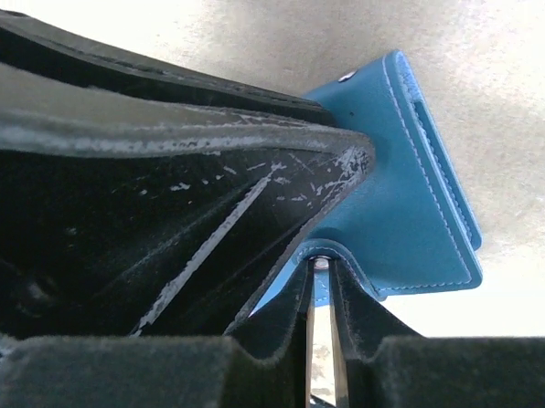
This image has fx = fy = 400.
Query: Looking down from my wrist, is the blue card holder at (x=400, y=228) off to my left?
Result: No
